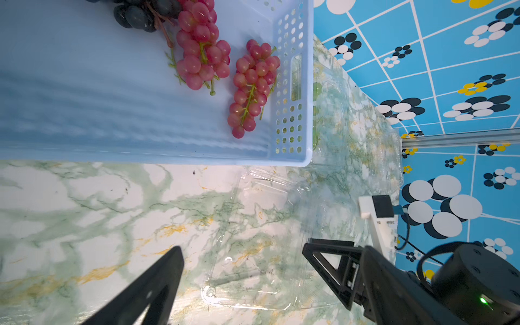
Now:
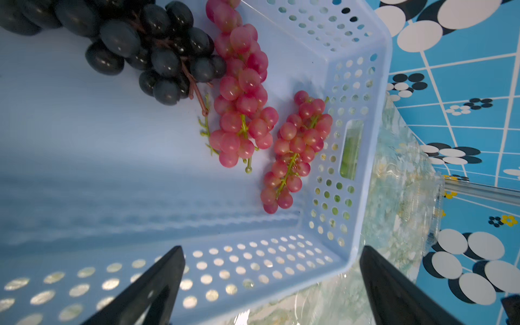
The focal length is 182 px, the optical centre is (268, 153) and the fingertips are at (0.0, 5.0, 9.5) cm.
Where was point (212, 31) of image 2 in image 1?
out of view
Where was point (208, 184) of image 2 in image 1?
[179, 107]
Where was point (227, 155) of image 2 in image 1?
[191, 76]
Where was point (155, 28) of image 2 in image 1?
out of view
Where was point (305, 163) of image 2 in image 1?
[261, 94]
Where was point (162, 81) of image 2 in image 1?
[131, 6]
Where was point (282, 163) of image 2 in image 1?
[241, 91]
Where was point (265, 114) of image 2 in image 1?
[219, 44]
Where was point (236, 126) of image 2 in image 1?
[196, 50]
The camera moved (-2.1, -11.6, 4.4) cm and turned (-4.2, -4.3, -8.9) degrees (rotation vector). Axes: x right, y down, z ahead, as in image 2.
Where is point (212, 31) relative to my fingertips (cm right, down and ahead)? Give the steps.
In image 1: out of view, so can't triangulate
Estimated depth ≈ 17.6 cm
Right of the camera ≈ -5.5 cm
Down from the camera ≈ -11.0 cm
From the fingertips = (right, down, depth) − fingertips = (-5.5, -11.0, 17.6) − (0.0, 5.0, 9.5) = (-5.5, -16.0, 8.1) cm
Would the fingertips close on that exact spot? no
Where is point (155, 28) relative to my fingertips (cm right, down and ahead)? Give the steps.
In image 1: out of view, so can't triangulate
Estimated depth ≈ 12.2 cm
Right of the camera ≈ -7.7 cm
Down from the camera ≈ -7.8 cm
From the fingertips = (right, down, depth) − fingertips = (-7.7, -7.8, 12.2) − (0.0, 5.0, 9.5) = (-7.7, -12.8, 2.7) cm
Would the fingertips close on that exact spot? no
